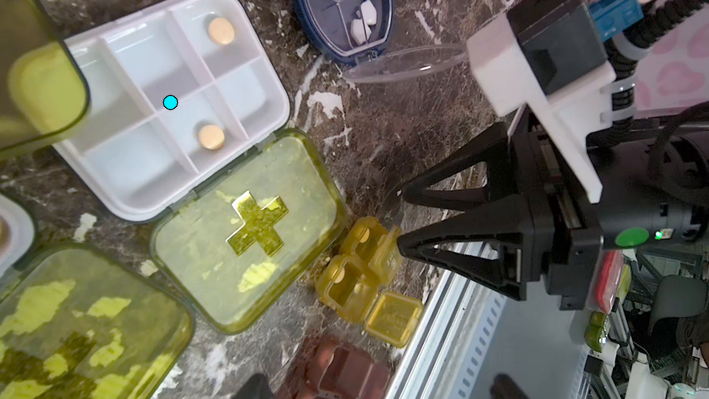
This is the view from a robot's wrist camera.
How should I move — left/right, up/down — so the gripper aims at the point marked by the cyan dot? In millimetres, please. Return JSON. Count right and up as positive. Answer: {"right_mm": -88, "up_mm": 55}
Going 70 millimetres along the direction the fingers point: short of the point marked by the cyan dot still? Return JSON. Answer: {"estimate": true}
